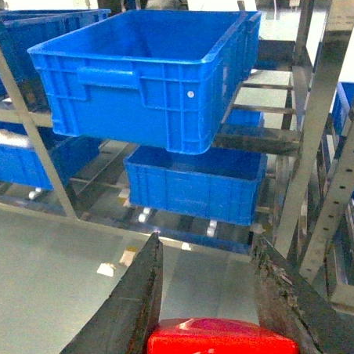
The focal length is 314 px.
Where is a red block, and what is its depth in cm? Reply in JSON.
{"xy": [221, 336], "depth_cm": 6.8}
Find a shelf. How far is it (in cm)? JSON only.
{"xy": [17, 95], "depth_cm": 74.8}
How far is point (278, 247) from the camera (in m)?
0.838
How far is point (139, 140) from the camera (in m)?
0.579
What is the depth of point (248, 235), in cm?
106.1
